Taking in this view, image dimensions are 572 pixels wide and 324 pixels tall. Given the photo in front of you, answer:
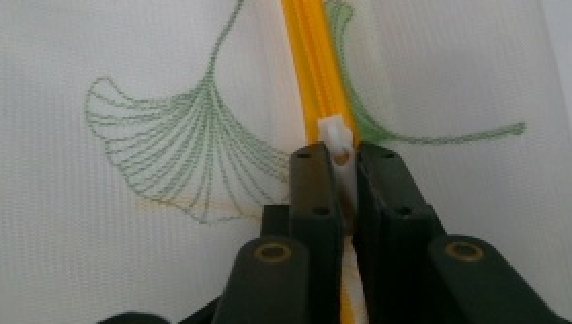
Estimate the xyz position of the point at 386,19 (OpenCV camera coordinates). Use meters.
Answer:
(0.028, -0.040, 0.122)

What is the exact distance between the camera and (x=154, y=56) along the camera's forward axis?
0.12m

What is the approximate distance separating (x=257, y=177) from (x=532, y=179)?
75 millimetres

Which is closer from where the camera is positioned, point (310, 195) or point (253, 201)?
point (310, 195)

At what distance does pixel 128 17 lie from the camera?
4.61 inches

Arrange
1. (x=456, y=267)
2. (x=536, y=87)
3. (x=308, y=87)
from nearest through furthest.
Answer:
(x=456, y=267) < (x=308, y=87) < (x=536, y=87)

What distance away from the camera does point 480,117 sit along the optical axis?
0.12m

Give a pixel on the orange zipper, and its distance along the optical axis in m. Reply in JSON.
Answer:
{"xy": [306, 27], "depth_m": 0.097}

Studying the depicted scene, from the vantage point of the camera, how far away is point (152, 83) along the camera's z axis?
11.6 centimetres

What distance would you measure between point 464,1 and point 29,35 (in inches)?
4.58

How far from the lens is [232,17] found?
117 millimetres

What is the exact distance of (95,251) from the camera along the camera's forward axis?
0.374 feet

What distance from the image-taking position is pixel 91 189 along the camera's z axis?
0.11 m

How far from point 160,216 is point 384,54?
0.241 feet

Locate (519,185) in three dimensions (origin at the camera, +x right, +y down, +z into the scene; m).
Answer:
(0.064, 0.006, 0.119)

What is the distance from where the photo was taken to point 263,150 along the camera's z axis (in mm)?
108

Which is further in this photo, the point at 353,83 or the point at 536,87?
the point at 536,87
